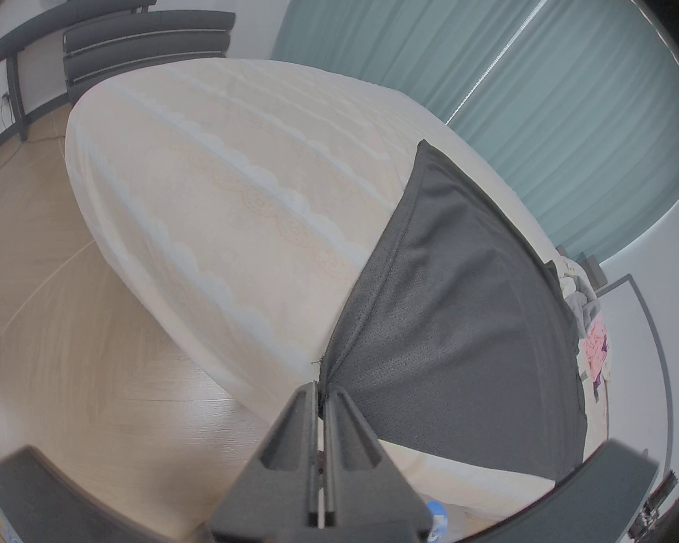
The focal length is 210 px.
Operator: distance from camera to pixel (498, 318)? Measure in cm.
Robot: 18.3
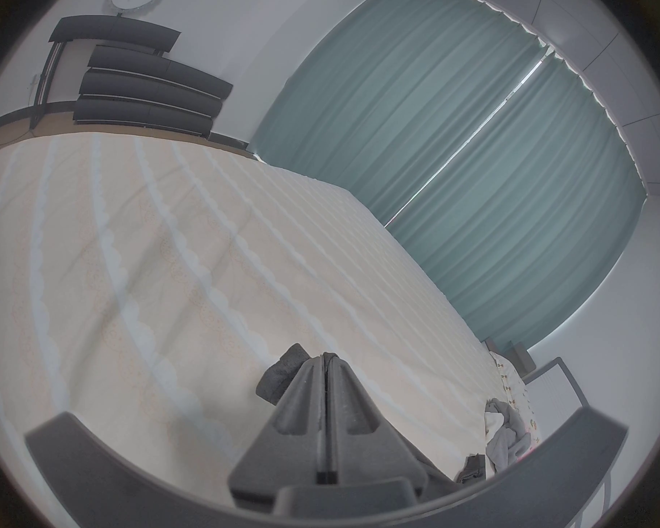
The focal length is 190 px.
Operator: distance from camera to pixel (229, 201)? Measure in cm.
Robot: 27.3
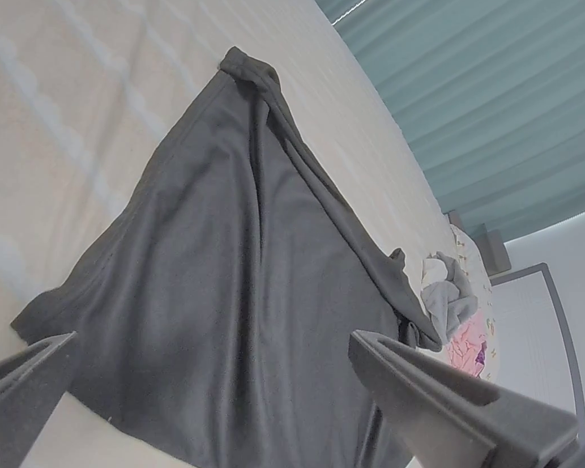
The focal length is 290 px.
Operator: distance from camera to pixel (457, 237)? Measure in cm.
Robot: 148.5
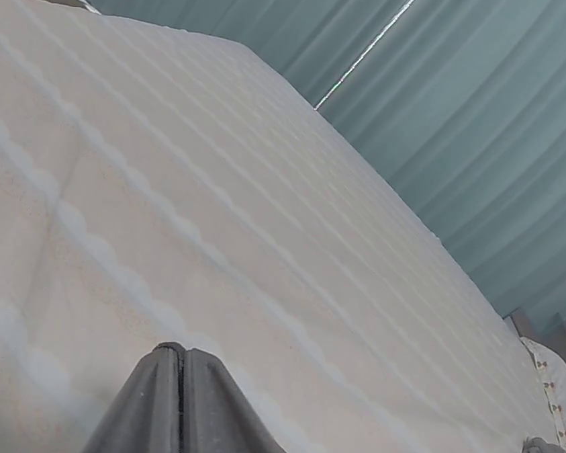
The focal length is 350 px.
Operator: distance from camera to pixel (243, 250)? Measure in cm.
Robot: 29.8
